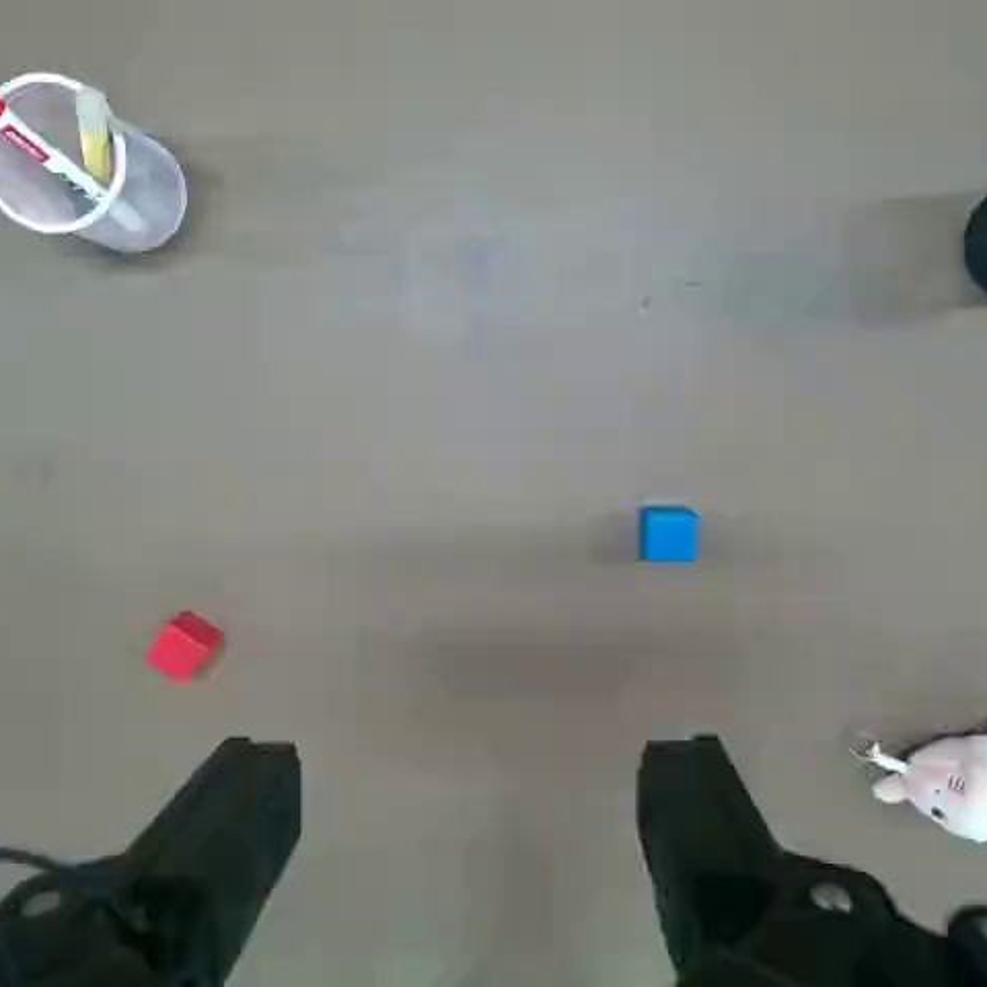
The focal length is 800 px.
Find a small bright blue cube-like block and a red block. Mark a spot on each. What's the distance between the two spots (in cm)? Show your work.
Small bright blue cube-like block: at (669, 525), depth ≈ 56.2 cm
Red block: at (188, 642), depth ≈ 57.4 cm
Difference in the image plane ≈ 35.6 cm
Depth difference = 57.4 - 56.2 = 1.2 cm
Total distance = √(difference in the image plane² + depth difference²) = √(35.6² + 1.2²) = 35.6 cm
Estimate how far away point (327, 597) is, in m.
0.61
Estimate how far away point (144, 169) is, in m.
0.51
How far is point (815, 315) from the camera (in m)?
0.58
